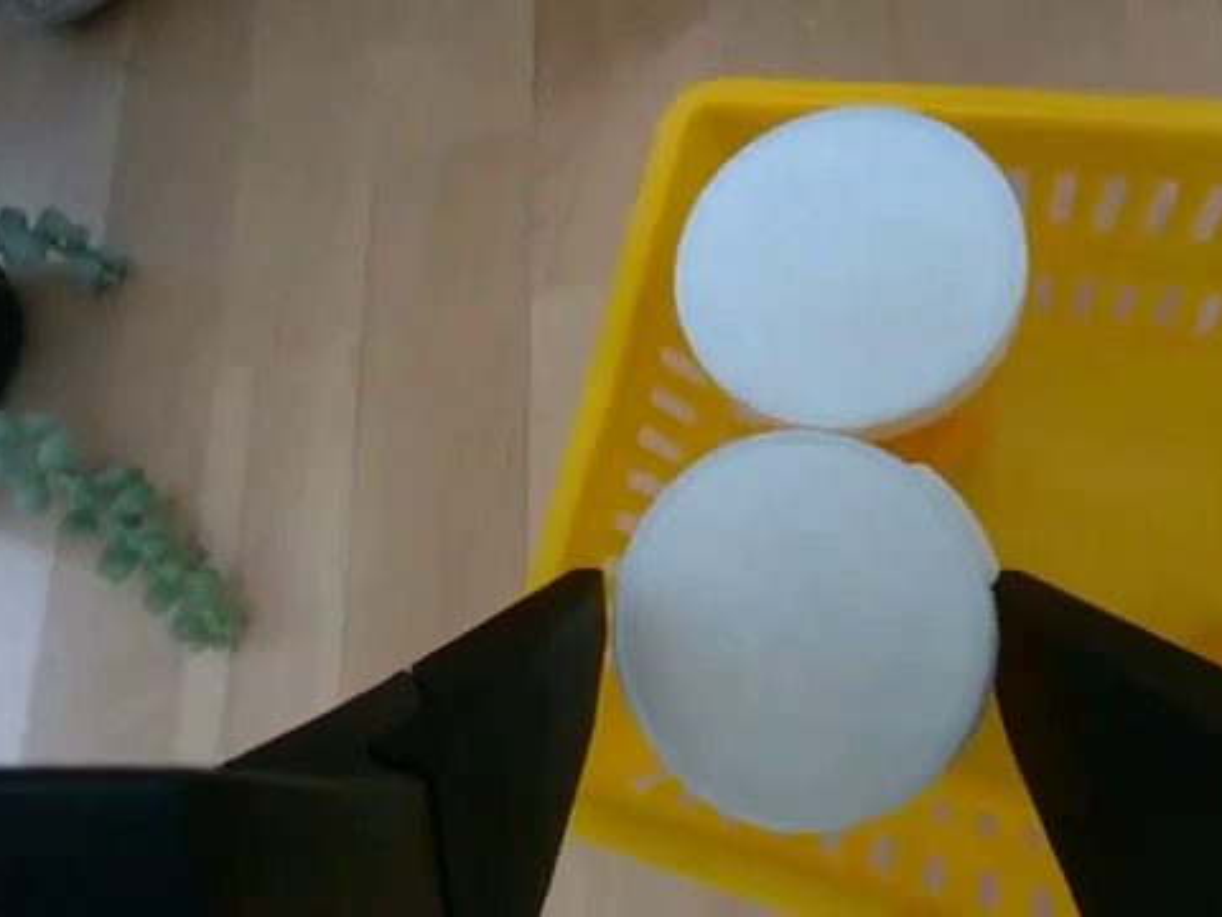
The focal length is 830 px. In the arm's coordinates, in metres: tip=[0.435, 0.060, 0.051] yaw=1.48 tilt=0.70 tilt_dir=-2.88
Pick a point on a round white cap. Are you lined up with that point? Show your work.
Round white cap: at (805, 602)
Spot straight below the gripper: (802, 610)
Offset right in the picture: about 0.004 m
Offset up in the picture: about -0.003 m
Picture right, in the arm's axes = (cos(yaw), sin(yaw)) = (cos(1.48), sin(1.48)) = (0.091, 0.996)
Picture up, in the arm's axes = (-sin(yaw), cos(yaw)) = (-0.996, 0.091)
Move = offset right * picture right + offset up * picture up = 0.004 * (0.091, 0.996) + (-0.003) * (-0.996, 0.091) = (0.003, 0.004) m
Goal = tip + move = (0.435, 0.060) + (0.003, 0.004) = (0.438, 0.064) m
Distance to move = sqrt(0.003^2 + 0.004^2) = 0.005 m
Lined up (within 0.02 m)? 0.005 < 0.02, so yes
